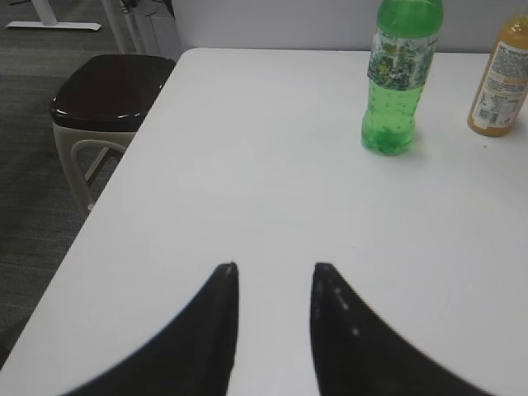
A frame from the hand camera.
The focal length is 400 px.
[request] To slide the orange juice bottle near (502,78) horizontally in the image until it touches the green soda bottle near (397,78), which way does the orange juice bottle near (502,78) move, left or right?
A: right
B: left
[reply] B
[request] Sweeping your eyes right to left across the picture, which one do you see second, the green soda bottle near (397,78) or the orange juice bottle near (502,78)?
A: the orange juice bottle
B: the green soda bottle
[reply] B
